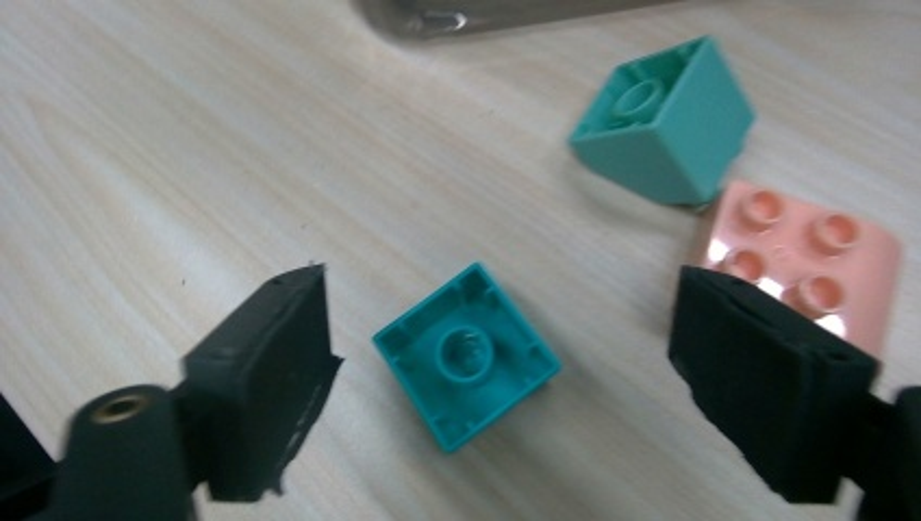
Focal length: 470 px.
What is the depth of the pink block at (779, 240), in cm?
10.5
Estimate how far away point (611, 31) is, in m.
0.160
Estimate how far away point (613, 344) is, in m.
0.128
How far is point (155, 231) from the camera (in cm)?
15.6
